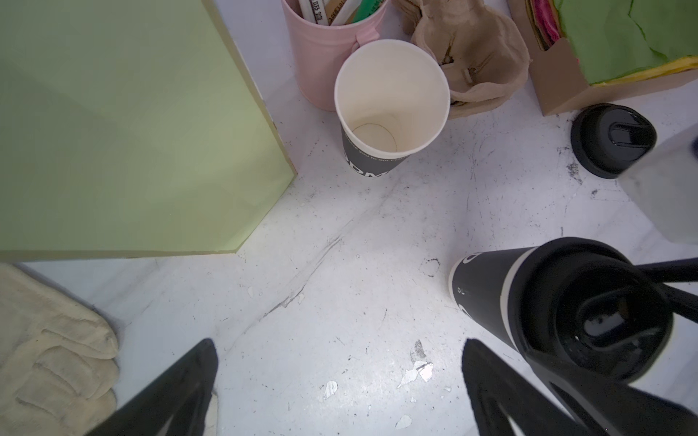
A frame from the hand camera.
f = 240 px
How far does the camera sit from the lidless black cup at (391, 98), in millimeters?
About 245 millimeters.
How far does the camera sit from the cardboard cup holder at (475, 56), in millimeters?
About 277 millimeters.
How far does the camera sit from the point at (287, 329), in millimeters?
About 267 millimeters.
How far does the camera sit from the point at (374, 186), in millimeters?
About 291 millimeters.
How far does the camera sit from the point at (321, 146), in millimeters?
About 294 millimeters.
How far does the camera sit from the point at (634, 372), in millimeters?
About 141 millimeters.
